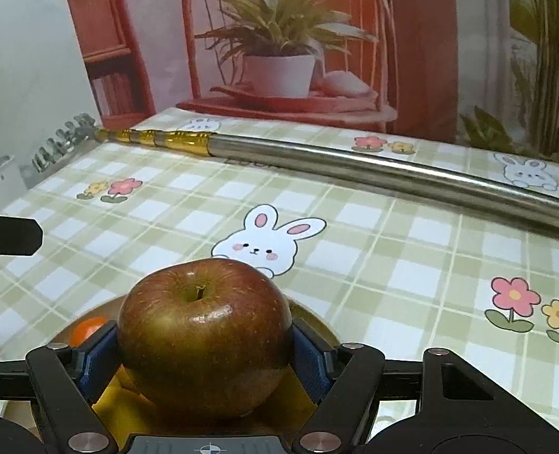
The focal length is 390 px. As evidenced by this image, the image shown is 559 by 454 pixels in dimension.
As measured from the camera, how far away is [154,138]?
517 millimetres

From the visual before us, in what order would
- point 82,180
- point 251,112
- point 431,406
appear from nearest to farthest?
point 431,406, point 82,180, point 251,112

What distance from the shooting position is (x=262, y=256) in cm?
31.2

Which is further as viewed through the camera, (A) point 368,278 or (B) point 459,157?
(B) point 459,157

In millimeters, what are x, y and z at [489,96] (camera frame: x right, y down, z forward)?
(366, -218, 579)

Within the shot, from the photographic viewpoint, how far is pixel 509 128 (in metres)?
0.59

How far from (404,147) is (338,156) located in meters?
0.12

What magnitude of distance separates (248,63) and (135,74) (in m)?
0.29

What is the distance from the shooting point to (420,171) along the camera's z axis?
34.8cm

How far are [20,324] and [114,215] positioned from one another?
0.518 feet

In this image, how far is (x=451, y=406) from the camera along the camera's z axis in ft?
0.22

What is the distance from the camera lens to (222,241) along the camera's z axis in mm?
334

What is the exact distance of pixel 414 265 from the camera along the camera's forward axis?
0.29 meters

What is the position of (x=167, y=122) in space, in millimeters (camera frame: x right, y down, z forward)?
(-184, -178, 632)

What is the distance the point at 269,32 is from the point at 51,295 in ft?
1.93

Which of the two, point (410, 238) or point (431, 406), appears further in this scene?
point (410, 238)

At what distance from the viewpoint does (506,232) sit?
1.004 ft

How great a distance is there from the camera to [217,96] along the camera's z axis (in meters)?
0.79

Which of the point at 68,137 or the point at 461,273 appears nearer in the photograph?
the point at 461,273

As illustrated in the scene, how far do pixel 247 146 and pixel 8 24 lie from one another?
1.23 metres

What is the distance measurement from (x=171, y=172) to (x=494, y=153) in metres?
0.40

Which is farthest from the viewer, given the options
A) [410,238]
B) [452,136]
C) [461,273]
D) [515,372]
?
[452,136]

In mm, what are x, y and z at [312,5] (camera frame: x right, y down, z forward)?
(72, -381, 607)
